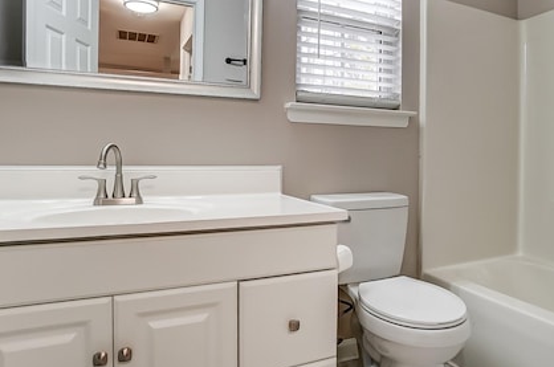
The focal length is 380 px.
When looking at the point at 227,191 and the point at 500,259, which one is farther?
the point at 500,259

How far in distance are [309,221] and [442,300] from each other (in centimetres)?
66

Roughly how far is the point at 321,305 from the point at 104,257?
62cm

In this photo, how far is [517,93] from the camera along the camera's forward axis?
2135mm

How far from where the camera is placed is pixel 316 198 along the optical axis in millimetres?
1647

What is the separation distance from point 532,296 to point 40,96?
2.45 metres

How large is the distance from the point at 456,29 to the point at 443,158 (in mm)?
707

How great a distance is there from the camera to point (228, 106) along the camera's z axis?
154 centimetres

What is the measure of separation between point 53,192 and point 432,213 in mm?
1681

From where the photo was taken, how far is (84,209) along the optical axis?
1.24m

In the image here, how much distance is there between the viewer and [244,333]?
1.07 meters

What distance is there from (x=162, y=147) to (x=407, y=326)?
3.52 feet

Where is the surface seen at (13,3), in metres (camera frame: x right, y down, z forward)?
(-0.85, -0.59, 1.26)

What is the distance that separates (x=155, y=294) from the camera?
0.98 meters

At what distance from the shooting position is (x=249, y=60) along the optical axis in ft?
5.04

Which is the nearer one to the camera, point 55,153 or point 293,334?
point 293,334

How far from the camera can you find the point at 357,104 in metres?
1.76

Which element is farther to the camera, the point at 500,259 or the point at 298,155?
the point at 500,259

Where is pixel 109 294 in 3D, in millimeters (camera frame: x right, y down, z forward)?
(-389, 258, 947)

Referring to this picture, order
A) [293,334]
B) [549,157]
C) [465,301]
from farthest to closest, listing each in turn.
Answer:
1. [549,157]
2. [465,301]
3. [293,334]

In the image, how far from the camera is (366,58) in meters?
1.79

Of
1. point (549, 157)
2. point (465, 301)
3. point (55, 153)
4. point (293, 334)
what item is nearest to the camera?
point (293, 334)

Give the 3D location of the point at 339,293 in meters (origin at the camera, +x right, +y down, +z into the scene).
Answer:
(0.30, 0.50, 1.77)
